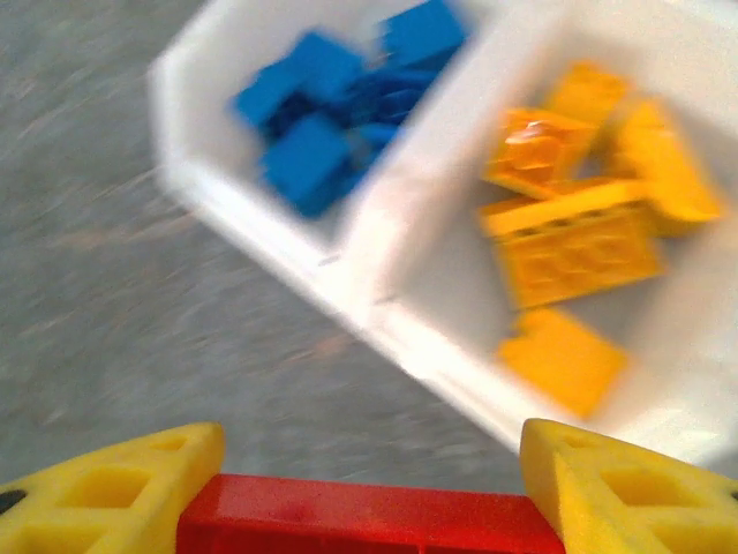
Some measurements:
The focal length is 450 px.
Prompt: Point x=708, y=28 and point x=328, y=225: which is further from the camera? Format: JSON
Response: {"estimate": "point x=328, y=225"}

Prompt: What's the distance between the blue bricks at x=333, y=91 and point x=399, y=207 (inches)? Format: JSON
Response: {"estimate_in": 4.0}

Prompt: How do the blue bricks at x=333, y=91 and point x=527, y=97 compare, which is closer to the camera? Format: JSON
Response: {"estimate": "point x=527, y=97"}

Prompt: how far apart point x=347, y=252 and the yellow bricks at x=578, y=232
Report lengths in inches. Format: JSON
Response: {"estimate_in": 4.2}

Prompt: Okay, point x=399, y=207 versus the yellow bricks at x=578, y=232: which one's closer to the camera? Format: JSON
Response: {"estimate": "point x=399, y=207"}

